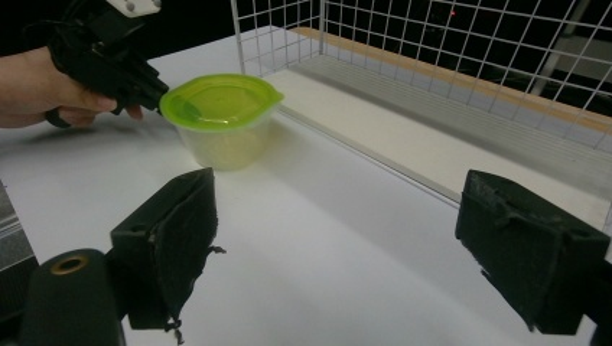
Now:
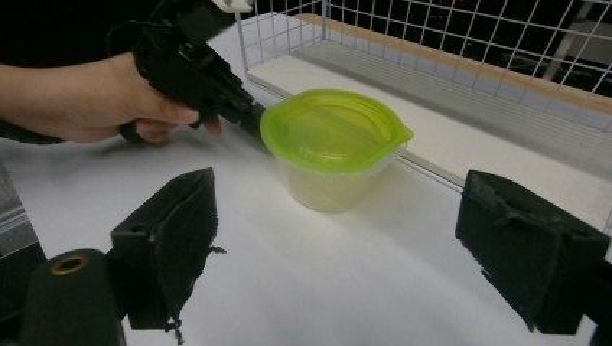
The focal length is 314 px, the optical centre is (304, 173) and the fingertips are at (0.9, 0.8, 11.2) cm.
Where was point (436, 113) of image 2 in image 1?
[432, 128]
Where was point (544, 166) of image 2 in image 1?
[538, 182]
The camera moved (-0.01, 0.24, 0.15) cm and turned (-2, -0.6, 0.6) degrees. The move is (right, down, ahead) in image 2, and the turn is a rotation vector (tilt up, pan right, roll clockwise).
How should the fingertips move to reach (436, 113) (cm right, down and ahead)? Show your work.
Same point in image 1: (432, 128)
Lens distortion: small
With the camera's turn undone = (432, 128) rotated by (2, 0.6, -0.6) degrees = (436, 115)
Shift in y = 115 − 113 = 2 px, too small to triangulate
Depth by eye ≈ 33.3 cm
Right of the camera ≈ 14.1 cm
Down from the camera ≈ -6.5 cm
Offset = (right, down, depth) − fingertips = (14.1, -6.5, 33.3) − (0.9, 0.8, 11.2) = (13.2, -7.3, 22.1) cm
Between the fingers? no
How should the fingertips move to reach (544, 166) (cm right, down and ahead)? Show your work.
Same point in image 1: (538, 182)
Lens distortion: small
With the camera's turn undone = (538, 182) rotated by (2, 0.6, -0.6) degrees = (543, 169)
Shift in y = 169 − 166 = 3 px, too small to triangulate
Depth by eye ≈ 26.8 cm
Right of the camera ≈ 20.7 cm
Down from the camera ≈ -0.6 cm
Offset = (right, down, depth) − fingertips = (20.7, -0.6, 26.8) − (0.9, 0.8, 11.2) = (19.8, -1.4, 15.6) cm
Between the fingers? no
